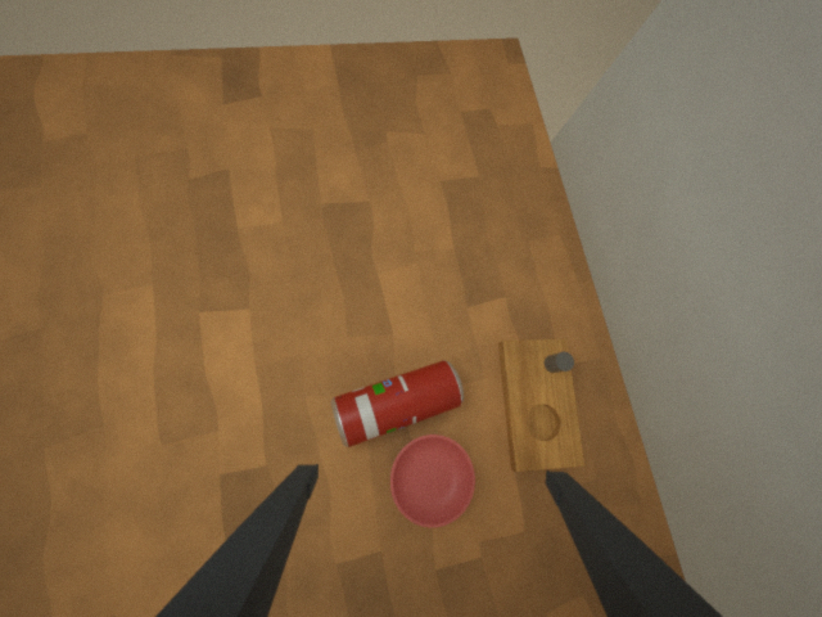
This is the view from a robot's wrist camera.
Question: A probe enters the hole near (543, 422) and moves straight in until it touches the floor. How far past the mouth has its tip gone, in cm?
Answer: approximately 1.2 centimetres

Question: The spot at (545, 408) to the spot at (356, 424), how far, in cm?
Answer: approximately 22.9 centimetres

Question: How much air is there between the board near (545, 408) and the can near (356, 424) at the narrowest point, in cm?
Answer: approximately 6.0 centimetres

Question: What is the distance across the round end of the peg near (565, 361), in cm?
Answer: approximately 2.2 centimetres

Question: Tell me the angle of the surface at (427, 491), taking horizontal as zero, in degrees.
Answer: approximately 0 deg

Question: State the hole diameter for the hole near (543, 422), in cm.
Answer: approximately 4.1 centimetres

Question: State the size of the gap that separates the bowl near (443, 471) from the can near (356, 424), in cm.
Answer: approximately 1.6 centimetres

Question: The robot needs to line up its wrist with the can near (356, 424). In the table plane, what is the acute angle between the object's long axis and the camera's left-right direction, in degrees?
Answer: approximately 19 deg

